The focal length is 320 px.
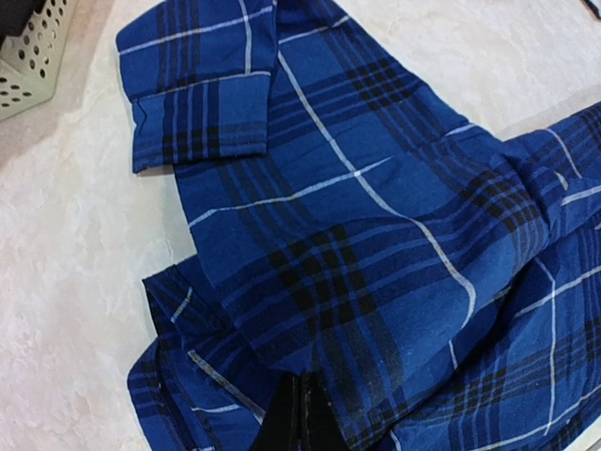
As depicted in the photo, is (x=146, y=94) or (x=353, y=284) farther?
(x=146, y=94)

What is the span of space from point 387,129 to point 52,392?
0.322m

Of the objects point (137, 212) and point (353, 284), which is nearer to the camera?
point (353, 284)

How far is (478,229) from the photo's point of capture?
0.143 metres

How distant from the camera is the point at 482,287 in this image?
128mm

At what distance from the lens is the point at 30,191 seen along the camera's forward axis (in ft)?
0.651

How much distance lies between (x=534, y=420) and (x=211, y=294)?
23.8cm

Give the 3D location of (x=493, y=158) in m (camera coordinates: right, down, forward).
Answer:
(0.124, -0.040, 0.175)

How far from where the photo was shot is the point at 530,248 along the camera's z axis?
0.141 meters

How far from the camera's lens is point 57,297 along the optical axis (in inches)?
7.44

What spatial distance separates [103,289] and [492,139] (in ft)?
0.935

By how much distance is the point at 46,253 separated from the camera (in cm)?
19.3

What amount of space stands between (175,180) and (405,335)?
0.166m

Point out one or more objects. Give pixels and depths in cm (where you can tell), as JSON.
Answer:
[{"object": "cuffed sleeve", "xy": [197, 103], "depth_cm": 19.1}, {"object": "white slatted basket", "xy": [29, 51]}]

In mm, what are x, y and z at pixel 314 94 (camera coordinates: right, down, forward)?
(11, -84, 201)

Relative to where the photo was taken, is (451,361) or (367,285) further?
(451,361)

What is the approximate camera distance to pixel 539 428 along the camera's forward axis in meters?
0.150

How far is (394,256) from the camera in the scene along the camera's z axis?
13.7 centimetres
